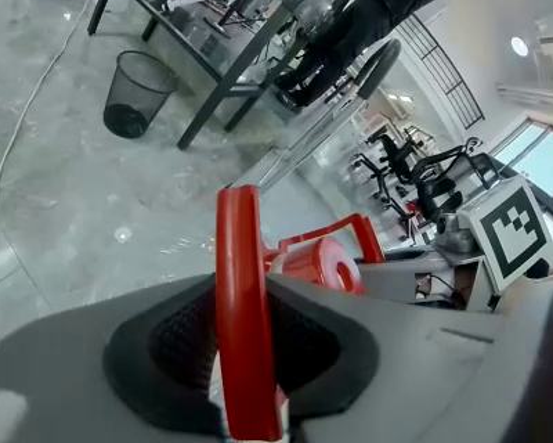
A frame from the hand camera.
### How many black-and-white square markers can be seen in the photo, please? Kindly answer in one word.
One

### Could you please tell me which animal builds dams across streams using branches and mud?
The beaver

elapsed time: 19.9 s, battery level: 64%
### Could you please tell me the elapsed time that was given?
19.9 s

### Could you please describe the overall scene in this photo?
The view is tilted and looks into a workshop or office-like room with a smooth grey floor, metal-framed furniture and several black chairs. Bright red parts and a dark gripper-like fixture are in the foreground, and a black-and-white square marker is on the right. Someone in dark clothing is partly visible near the top.

### How far is the handle at (239, 320) from where the picture was taken?
Maybe 8.6 cm.

### How distant is the handle at (239, 320) from the spot at pixel (190, 58)?
About 146.3 cm, straight-line.

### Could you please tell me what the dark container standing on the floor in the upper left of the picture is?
A mesh wastebasket

